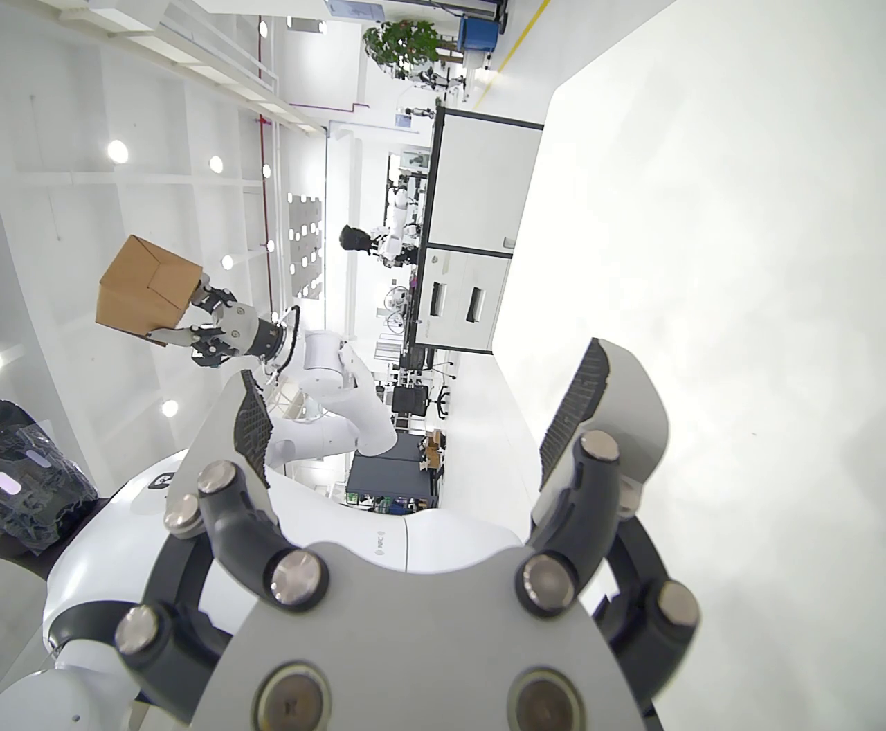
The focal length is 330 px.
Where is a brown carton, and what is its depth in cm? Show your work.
Location: (146, 290)
Opposite edges: (125, 331), (164, 249)
Apparent span = sqrt((164 - 125)^2 + (331 - 249)^2) = 91 px
Physical span: about 10.6 cm
Depth = focal length * physical span / apparent span = 330 * 10.6 / 91 = 38.4 cm
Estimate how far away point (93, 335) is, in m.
3.479
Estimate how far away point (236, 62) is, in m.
4.812
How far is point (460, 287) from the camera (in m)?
1.099
